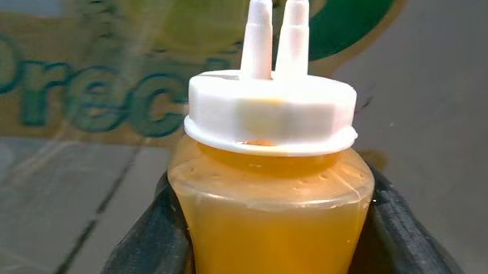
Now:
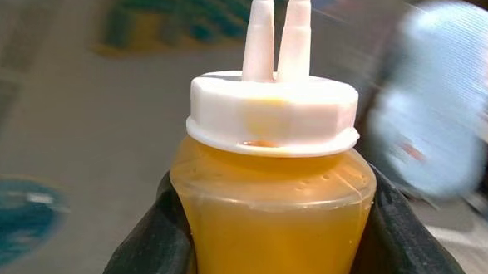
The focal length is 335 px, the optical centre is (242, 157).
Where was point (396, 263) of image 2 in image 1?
on the gripper
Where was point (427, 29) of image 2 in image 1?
out of view
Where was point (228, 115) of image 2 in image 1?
moved
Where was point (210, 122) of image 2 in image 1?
moved
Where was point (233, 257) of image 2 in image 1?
moved
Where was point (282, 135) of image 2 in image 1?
moved
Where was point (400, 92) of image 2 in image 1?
out of view
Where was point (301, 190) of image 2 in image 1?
moved
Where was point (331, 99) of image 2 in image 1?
on the gripper
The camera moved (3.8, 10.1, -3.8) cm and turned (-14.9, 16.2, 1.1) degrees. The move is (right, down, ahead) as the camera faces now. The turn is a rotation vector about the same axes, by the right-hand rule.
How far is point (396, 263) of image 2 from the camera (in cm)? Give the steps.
Same point in image 1: it moves with the camera, so can't triangulate
Estimated depth ≈ 6.0 cm
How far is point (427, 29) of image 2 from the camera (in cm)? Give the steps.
Same point in image 1: out of view, so can't triangulate
Estimated depth ≈ 80.9 cm
